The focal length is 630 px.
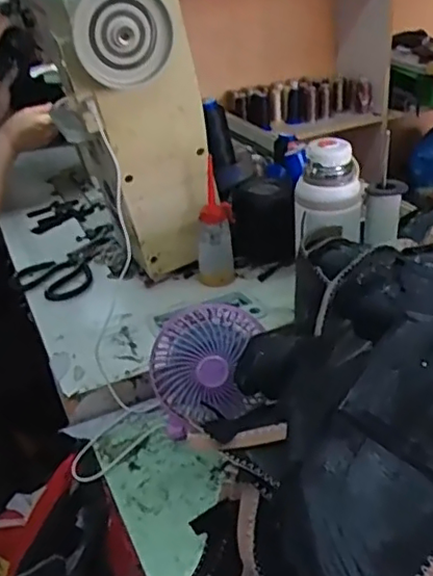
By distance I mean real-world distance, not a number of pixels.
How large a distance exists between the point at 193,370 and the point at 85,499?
185 mm

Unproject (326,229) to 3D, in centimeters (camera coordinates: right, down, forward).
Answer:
(13.3, -7.1, 75.7)

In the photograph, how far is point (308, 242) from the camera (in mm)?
751

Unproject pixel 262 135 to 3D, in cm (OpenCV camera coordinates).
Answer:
(10.3, -34.0, 140.0)

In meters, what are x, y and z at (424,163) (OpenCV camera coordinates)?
(0.777, -0.465, 2.327)

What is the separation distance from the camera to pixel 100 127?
0.769 metres

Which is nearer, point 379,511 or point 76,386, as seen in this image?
point 379,511

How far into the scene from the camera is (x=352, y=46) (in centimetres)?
222.0

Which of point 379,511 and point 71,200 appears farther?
point 71,200

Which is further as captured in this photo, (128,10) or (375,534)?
(128,10)

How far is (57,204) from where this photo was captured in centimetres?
120.4

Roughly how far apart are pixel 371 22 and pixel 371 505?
209.4cm

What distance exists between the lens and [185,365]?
2.155 ft

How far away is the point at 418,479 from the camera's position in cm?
38.2

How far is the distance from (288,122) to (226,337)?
166.1 cm

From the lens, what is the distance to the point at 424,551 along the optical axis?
1.183ft

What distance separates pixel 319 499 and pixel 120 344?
41.9 cm

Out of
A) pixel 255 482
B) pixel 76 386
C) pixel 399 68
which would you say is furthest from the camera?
pixel 399 68

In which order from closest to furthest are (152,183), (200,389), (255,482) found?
(255,482) < (200,389) < (152,183)

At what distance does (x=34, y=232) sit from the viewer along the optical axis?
112.4cm

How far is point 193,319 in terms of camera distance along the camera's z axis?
0.663 meters

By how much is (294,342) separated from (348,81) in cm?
189.5

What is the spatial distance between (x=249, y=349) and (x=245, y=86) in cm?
180.4
